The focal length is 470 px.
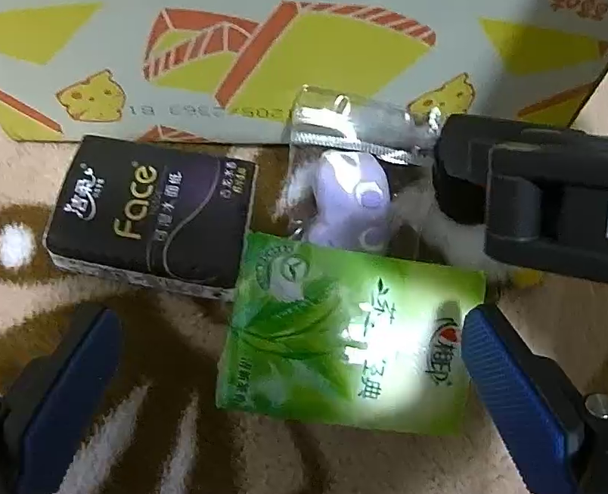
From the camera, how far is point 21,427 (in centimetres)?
6.6

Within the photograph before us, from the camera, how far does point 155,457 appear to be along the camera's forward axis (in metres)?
0.140

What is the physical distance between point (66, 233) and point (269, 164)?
0.084 metres

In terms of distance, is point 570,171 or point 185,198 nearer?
point 570,171

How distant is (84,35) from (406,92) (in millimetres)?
109

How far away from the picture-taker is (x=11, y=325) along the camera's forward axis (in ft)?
0.481

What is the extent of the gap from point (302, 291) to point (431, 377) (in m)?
0.046

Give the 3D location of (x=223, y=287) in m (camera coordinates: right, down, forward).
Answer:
(-0.025, 0.013, 0.142)

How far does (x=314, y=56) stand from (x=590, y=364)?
16.2cm

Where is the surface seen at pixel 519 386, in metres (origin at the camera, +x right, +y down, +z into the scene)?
(0.043, 0.029, 0.084)

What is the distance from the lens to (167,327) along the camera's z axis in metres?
0.155

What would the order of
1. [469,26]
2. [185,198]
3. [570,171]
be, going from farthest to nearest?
[185,198], [469,26], [570,171]

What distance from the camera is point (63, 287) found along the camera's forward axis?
0.154m

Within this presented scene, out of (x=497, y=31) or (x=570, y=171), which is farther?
(x=497, y=31)

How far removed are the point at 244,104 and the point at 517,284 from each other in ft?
0.409

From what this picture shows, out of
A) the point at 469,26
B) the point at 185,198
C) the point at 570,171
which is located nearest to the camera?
the point at 570,171

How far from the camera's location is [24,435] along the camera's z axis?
6.5 centimetres

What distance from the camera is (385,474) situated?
5.73 inches

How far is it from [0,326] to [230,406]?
9.4 centimetres

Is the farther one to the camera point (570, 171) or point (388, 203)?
point (388, 203)

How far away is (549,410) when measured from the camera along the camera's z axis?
7.3 cm

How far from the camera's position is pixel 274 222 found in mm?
174

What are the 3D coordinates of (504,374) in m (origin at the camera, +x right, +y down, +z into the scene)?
(0.043, 0.028, 0.091)
